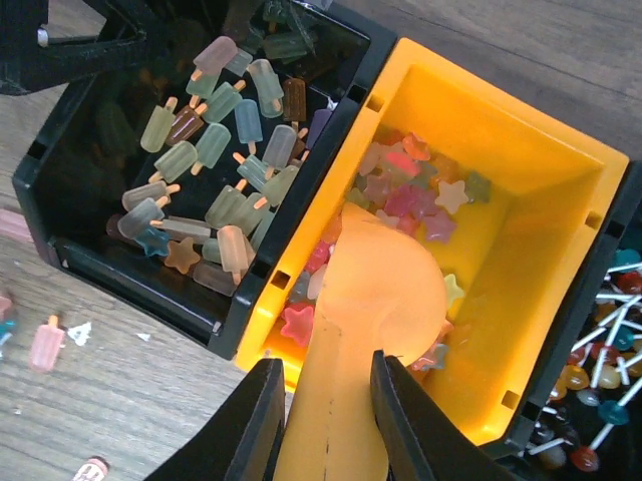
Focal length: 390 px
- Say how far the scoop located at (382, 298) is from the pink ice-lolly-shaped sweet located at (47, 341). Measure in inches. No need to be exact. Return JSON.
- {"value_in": 9}
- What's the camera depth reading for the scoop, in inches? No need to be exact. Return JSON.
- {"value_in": 5}
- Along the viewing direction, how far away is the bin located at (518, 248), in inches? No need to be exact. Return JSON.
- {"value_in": 8}
